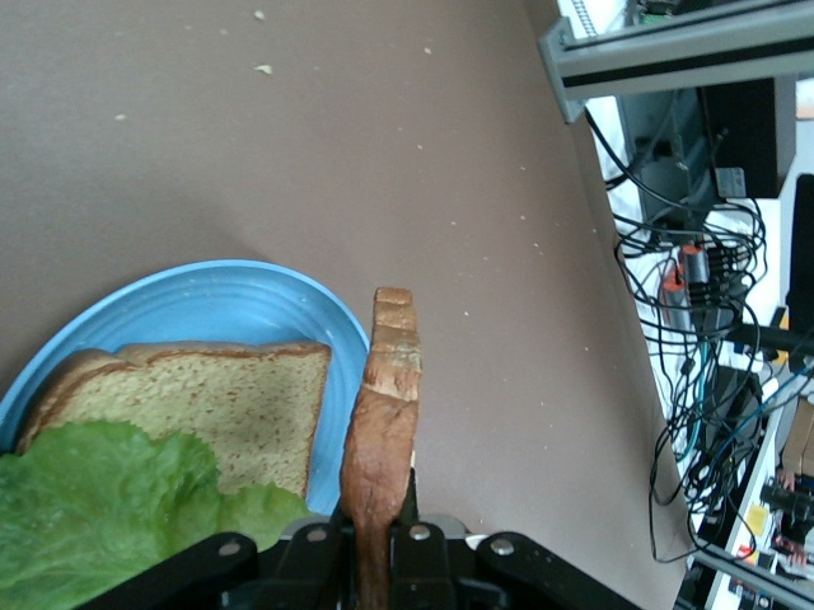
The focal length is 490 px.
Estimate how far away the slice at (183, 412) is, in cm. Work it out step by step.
Actual size ≈ 13.5 cm
Edge pixels: (33, 405), (317, 419)
Apparent size = √((317 − 33)² + (419 − 405)²) = 284 px
Depth = focal length × actual size ÷ apparent size = 490 × 13.5 ÷ 284 = 23.3 cm
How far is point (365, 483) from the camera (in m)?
0.125
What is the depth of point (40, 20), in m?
0.189
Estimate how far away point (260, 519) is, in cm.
24.9
